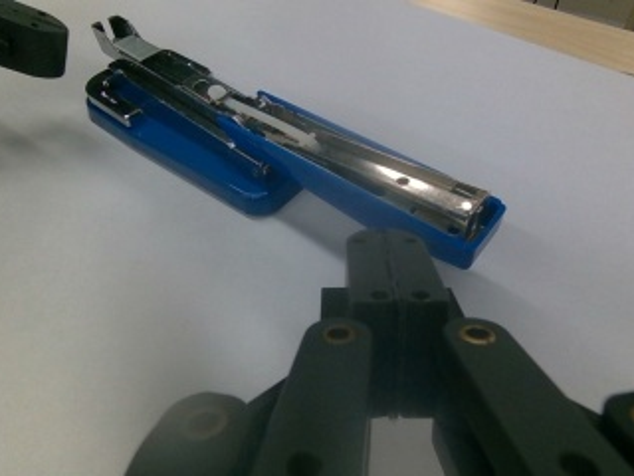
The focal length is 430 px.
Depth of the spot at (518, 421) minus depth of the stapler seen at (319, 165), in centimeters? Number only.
-10.5
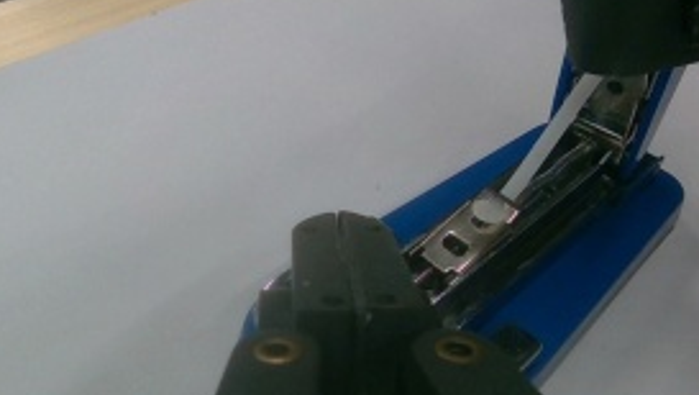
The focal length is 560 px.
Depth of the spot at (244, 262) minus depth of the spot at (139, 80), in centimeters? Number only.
-5.6
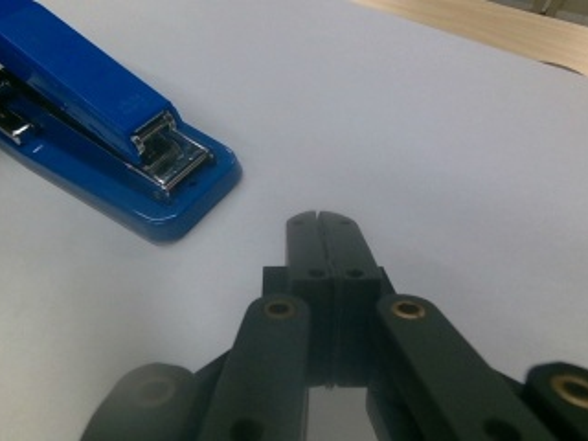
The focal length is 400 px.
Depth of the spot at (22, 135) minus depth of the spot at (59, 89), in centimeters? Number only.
2.6
